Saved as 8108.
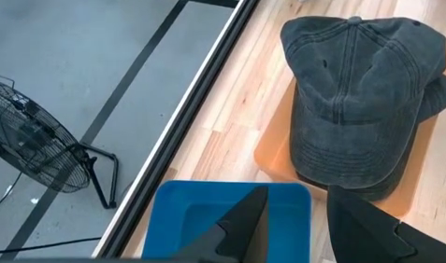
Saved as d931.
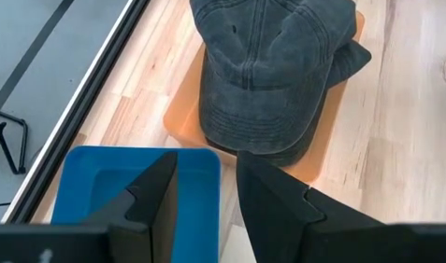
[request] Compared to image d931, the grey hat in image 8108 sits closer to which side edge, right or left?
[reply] right
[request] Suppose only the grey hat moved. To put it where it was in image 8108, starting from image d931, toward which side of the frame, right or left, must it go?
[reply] right
